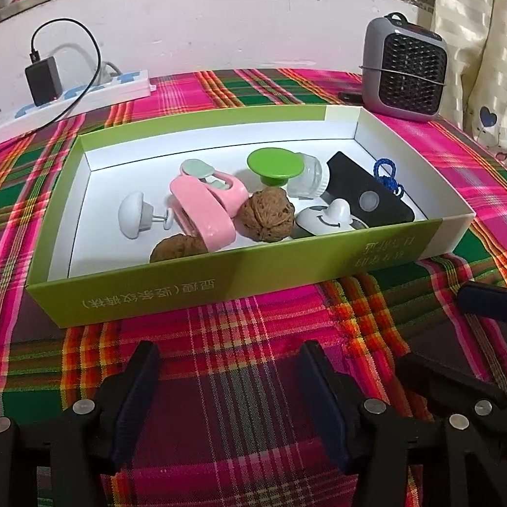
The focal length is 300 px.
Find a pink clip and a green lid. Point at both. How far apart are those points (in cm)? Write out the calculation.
Pink clip: at (199, 213), depth: about 14.8 cm
Green lid: at (275, 165), depth: about 16.1 cm
Difference in the image plane: about 5.2 cm
Depth difference = 16.1 - 14.8 = 1.3 cm
Distance = sqrt(difference in the image plane^2 + depth difference^2) = sqrt(5.2^2 + 1.3^2) = 5.4 cm
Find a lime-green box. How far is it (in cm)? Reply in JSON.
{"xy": [256, 269], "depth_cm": 12.4}
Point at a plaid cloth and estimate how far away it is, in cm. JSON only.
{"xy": [232, 480], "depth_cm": 9.2}
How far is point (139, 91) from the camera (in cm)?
33.7
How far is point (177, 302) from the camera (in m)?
0.132
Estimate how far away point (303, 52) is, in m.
0.433
